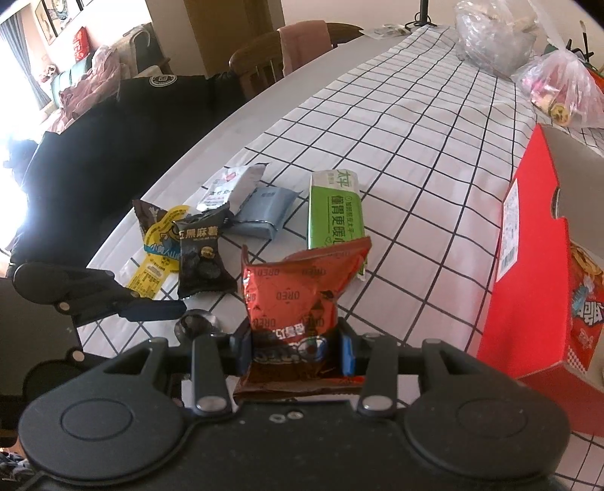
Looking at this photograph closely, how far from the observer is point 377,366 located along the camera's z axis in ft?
0.241

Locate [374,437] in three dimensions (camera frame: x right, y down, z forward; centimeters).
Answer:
(1.5, 3.6, 4.6)

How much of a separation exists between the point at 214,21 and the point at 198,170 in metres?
2.185

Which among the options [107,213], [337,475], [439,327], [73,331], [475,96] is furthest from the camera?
[107,213]

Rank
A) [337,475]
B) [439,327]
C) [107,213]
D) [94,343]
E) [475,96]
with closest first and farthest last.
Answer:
[337,475] < [439,327] < [94,343] < [475,96] < [107,213]

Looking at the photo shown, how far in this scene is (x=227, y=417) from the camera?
0.052m

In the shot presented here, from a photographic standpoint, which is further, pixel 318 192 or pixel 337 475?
pixel 318 192

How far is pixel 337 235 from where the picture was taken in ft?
0.728

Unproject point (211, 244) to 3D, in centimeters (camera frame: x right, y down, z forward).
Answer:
(-6.9, -1.0, 21.8)

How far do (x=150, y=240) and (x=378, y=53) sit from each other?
2.011ft

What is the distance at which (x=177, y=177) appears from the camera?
327mm

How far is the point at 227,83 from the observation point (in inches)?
23.70

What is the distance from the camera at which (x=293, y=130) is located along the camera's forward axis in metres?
0.343

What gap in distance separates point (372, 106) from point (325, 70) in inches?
6.87

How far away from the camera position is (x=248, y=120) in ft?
1.236

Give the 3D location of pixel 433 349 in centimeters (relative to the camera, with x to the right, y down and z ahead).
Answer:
(4.4, 3.0, 8.0)

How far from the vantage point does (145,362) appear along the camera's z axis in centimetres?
7.5

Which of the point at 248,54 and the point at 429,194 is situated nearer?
the point at 429,194

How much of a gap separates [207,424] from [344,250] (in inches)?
3.99

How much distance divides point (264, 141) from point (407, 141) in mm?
178

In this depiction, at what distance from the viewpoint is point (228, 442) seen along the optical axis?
0.045m

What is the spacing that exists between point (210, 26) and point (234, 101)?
1.733 metres

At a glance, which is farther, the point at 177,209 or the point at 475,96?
the point at 475,96
